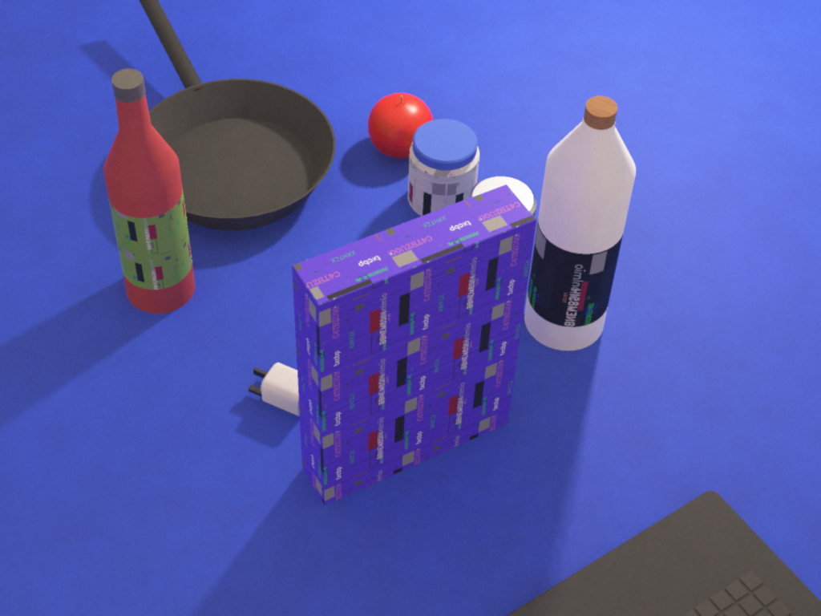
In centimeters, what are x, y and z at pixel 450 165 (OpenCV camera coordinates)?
(4.4, -16.0, 157.3)

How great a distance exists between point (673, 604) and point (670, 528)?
0.082 meters

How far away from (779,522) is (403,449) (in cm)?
37.9

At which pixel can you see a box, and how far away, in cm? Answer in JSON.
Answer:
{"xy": [410, 340], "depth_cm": 125.9}

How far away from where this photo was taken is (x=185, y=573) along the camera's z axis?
133.3 cm

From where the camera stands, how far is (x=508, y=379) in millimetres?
1395

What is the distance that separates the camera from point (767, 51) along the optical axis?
1.866 m

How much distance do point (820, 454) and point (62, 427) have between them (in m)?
0.779

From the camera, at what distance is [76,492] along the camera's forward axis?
4.554 feet

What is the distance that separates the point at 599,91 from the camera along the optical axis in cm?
180.4

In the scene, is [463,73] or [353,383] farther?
[463,73]

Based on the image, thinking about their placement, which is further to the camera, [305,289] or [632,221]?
[632,221]

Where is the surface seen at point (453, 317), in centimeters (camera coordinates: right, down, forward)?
(3.9, 0.8, 126.8)

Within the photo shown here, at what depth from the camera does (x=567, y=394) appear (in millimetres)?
1485

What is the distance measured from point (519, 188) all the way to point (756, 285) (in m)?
0.301

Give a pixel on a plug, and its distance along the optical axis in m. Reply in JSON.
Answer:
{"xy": [278, 387], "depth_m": 1.437}

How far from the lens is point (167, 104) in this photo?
5.586 feet

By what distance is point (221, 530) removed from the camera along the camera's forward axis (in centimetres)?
136.5

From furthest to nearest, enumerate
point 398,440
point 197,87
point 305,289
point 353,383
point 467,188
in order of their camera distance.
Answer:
point 197,87 → point 467,188 → point 398,440 → point 353,383 → point 305,289
